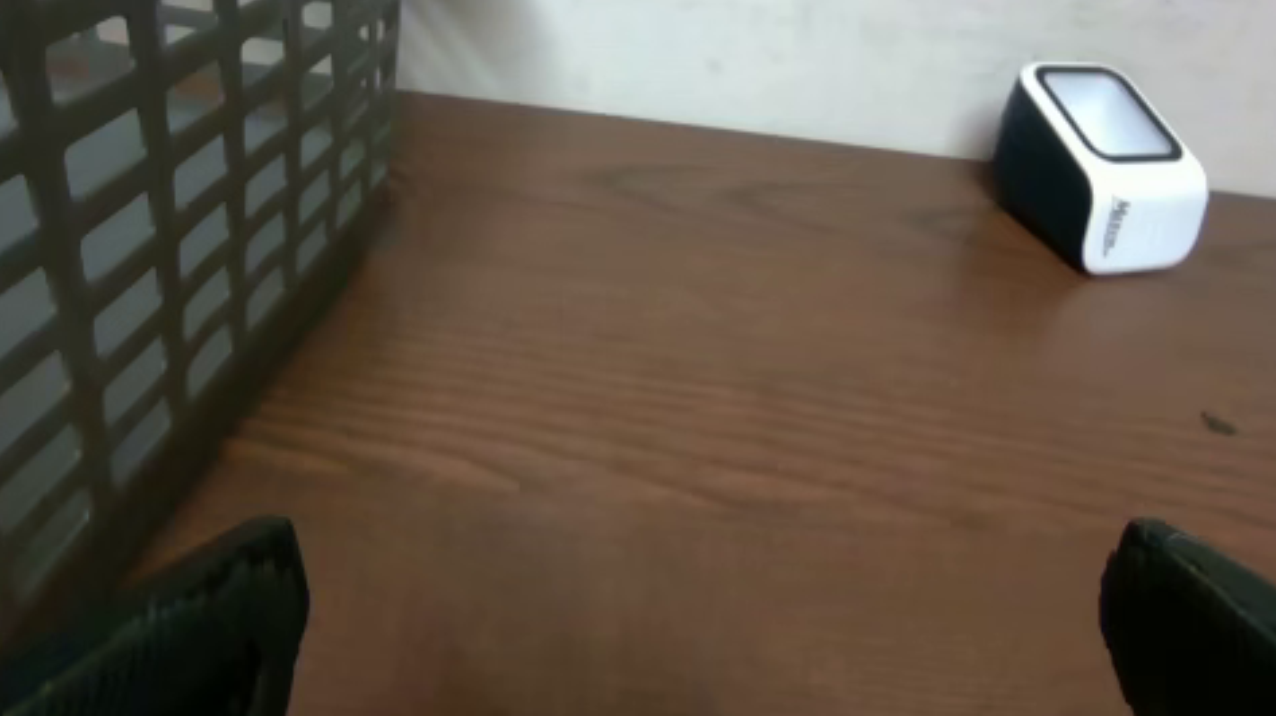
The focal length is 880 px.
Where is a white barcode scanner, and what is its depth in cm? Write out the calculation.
Pixel: (1102, 176)
Edge pixels: (1010, 95), (1189, 249)
Size in pixels = sqrt((1189 - 1010)^2 + (249 - 95)^2) = 236 px
Physical size: about 13.8 cm
Depth = focal length * physical size / size in pixels = 880 * 13.8 / 236 = 51.5 cm
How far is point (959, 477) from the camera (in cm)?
35.6
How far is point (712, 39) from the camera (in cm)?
59.0
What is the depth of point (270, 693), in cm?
9.0
